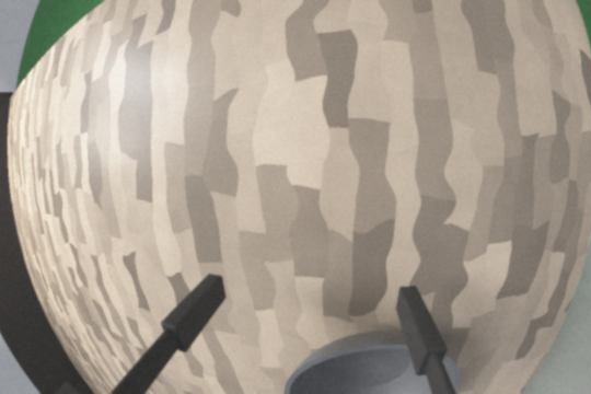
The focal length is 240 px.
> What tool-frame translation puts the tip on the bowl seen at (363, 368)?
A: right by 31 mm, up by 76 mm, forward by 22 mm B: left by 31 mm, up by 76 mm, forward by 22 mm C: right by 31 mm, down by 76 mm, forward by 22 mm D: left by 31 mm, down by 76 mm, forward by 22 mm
C
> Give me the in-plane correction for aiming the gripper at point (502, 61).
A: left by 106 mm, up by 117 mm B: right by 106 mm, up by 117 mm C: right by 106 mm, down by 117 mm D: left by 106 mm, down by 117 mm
B
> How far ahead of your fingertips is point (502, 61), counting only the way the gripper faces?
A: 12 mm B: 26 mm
B
